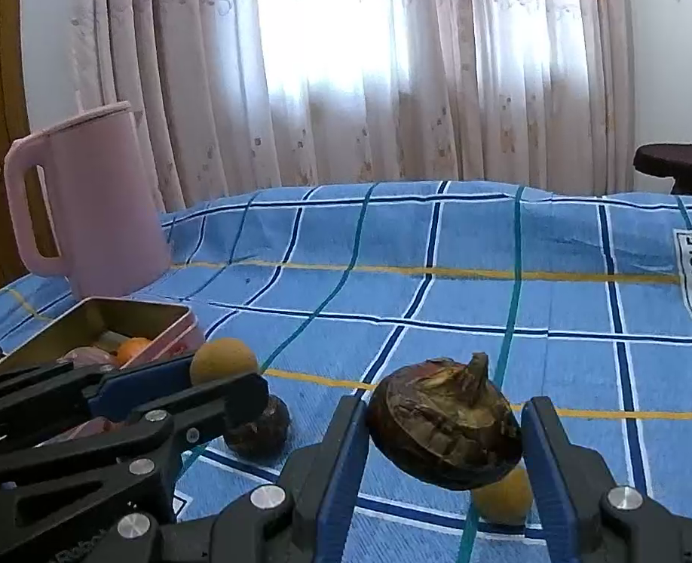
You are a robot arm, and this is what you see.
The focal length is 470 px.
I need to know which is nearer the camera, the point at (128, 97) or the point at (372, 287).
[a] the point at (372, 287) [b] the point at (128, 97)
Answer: [a] the point at (372, 287)
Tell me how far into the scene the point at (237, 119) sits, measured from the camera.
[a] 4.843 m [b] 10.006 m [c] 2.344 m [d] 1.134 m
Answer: [d] 1.134 m
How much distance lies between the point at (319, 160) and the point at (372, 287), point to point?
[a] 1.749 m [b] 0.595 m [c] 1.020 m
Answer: [c] 1.020 m
